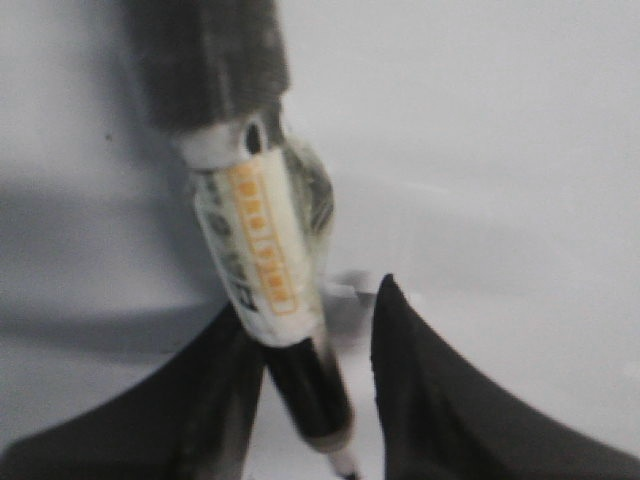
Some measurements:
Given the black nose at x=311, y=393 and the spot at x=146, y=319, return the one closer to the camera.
black nose at x=311, y=393

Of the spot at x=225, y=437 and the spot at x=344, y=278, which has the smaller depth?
spot at x=225, y=437

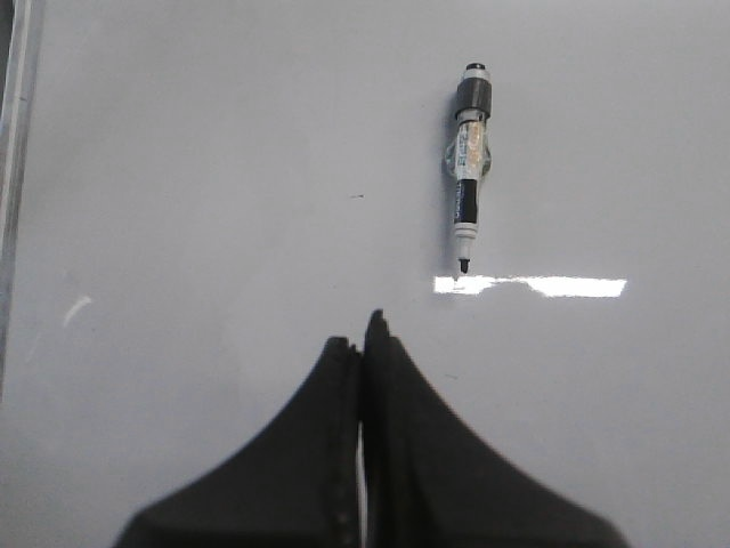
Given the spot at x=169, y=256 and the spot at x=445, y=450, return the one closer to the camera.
spot at x=445, y=450

